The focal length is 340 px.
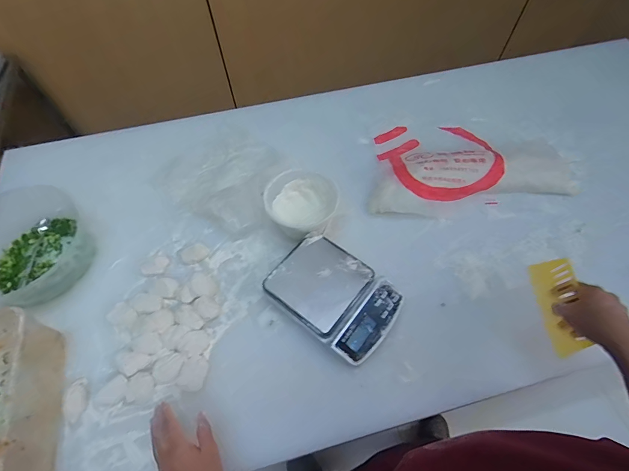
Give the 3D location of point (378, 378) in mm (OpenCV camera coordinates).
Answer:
(106, 238, 556)

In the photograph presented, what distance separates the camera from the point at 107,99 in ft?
4.296

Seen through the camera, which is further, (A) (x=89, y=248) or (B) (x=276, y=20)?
(B) (x=276, y=20)

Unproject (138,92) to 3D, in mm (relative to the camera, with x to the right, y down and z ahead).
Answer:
(-695, -562, 1321)

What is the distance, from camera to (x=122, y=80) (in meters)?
1.270

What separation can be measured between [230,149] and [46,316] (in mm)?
499

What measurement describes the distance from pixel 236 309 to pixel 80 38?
1158 millimetres

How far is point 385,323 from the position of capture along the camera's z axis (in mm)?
574

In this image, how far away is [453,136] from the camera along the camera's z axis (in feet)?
2.835

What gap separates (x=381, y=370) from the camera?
0.561 metres

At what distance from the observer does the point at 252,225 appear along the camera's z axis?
676mm

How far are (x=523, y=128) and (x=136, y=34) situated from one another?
49.36 inches

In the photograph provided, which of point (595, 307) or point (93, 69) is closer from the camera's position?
point (595, 307)

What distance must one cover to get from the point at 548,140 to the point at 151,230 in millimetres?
955

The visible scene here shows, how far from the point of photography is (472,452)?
303 mm

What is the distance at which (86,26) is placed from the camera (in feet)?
3.664

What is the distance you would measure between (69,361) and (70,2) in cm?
112.1

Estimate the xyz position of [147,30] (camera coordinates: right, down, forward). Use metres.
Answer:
(-0.573, -0.701, 1.149)

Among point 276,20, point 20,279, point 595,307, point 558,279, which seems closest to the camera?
point 595,307

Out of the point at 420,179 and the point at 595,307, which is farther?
the point at 420,179

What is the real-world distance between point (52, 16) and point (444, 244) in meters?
1.364

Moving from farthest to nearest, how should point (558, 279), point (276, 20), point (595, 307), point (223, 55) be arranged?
1. point (223, 55)
2. point (276, 20)
3. point (558, 279)
4. point (595, 307)

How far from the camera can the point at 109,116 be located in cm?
136.4
